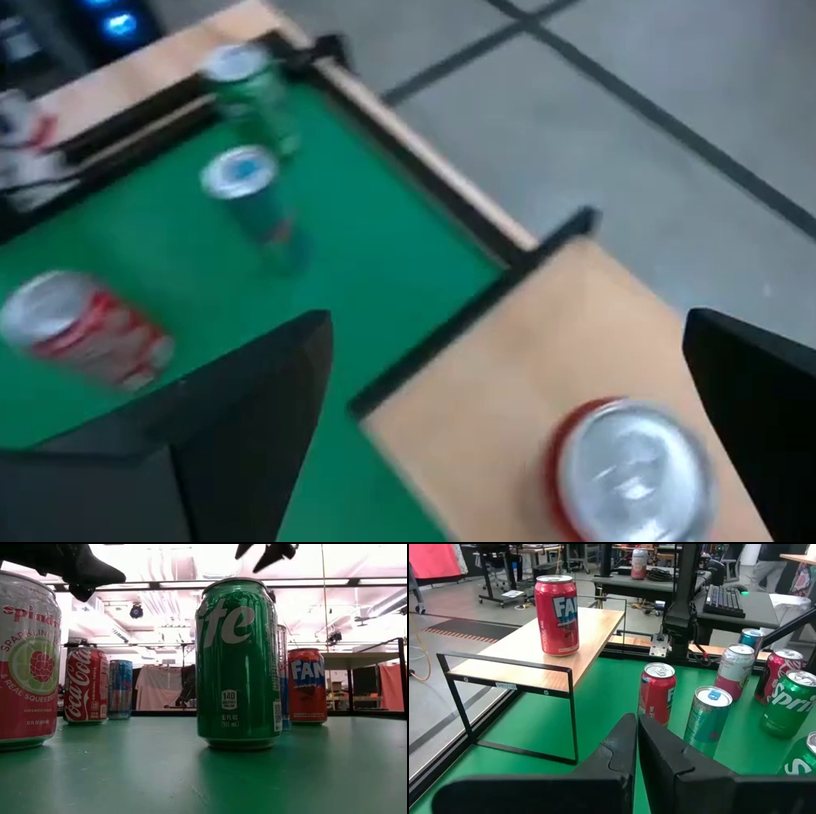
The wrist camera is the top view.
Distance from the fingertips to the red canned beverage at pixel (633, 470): fourteen centimetres.
